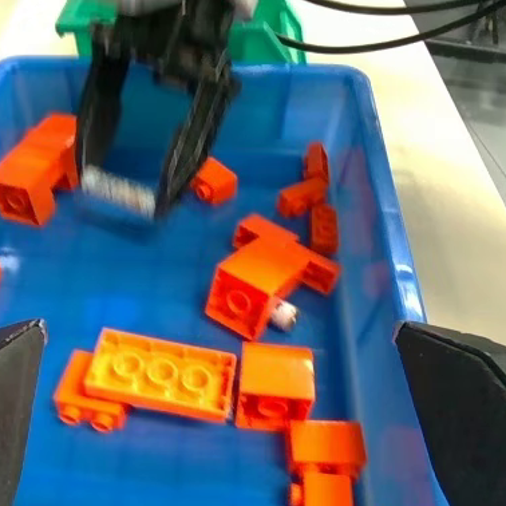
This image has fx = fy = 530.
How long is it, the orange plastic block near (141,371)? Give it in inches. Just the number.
2.3
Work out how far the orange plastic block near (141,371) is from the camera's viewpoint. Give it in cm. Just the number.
22.1
